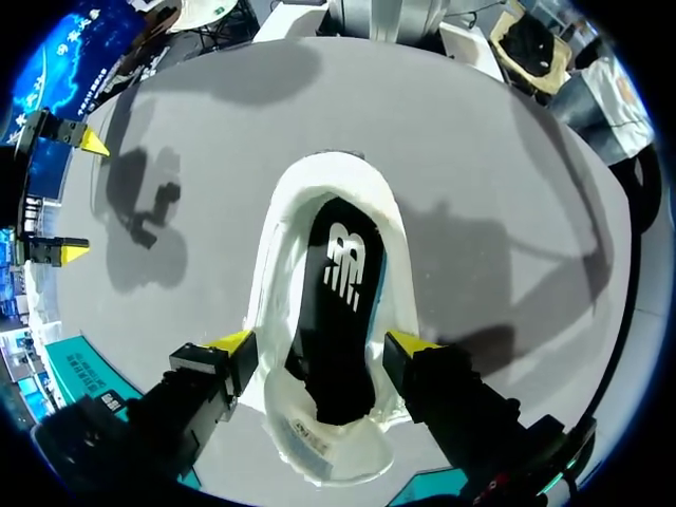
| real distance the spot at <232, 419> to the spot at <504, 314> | 36.3 cm. |
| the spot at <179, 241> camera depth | 22.1 cm. |
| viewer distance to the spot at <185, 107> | 22.3 cm. |
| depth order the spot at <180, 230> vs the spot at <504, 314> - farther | The spot at <180, 230>. |
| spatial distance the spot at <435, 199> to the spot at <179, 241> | 28.6 cm. |
